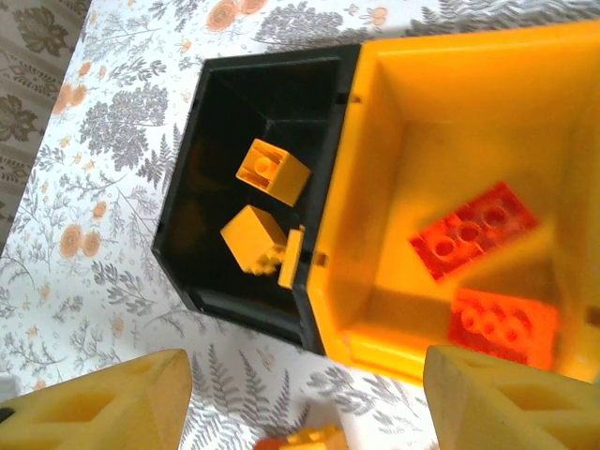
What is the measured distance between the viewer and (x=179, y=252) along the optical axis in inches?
10.03

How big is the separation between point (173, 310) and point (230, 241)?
10.6cm

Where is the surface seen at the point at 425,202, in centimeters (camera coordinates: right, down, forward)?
(8.1, -1.4, 24.3)

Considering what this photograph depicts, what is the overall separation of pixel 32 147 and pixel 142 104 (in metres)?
0.274

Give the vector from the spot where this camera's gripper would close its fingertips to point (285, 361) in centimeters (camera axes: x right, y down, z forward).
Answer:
(-1.4, 6.5, 17.5)

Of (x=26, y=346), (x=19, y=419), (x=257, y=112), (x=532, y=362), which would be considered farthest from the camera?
(x=26, y=346)

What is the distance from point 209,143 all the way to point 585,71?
0.726ft

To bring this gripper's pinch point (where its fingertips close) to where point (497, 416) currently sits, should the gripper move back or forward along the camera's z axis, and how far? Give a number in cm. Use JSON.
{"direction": "back", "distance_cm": 3.2}

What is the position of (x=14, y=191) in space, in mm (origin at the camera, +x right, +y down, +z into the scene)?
(-438, -50, 549)

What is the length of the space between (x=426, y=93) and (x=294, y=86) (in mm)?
87

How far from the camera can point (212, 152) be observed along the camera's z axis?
26.9 cm

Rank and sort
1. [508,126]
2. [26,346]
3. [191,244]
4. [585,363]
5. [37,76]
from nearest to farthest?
[585,363] → [508,126] → [191,244] → [26,346] → [37,76]

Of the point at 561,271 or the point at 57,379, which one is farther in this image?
the point at 57,379

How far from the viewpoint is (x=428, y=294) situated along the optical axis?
230mm

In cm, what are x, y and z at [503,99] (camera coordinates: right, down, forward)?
(11.4, -7.0, 20.5)

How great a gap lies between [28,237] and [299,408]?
424 millimetres

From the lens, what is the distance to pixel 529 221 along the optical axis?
19.5 cm

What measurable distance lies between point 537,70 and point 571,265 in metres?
0.094

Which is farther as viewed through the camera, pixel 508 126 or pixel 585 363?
pixel 508 126

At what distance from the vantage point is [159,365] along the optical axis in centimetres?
8.0

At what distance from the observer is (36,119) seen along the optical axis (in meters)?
0.556

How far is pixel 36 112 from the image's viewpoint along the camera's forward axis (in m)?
0.554

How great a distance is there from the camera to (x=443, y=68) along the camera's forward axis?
7.54 inches

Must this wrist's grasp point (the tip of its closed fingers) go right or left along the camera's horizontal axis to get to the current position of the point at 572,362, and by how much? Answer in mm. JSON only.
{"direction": "right", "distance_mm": 100}

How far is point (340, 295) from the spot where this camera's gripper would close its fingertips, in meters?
0.106

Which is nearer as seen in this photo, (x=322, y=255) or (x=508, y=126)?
(x=322, y=255)

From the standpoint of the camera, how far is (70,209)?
0.437 meters
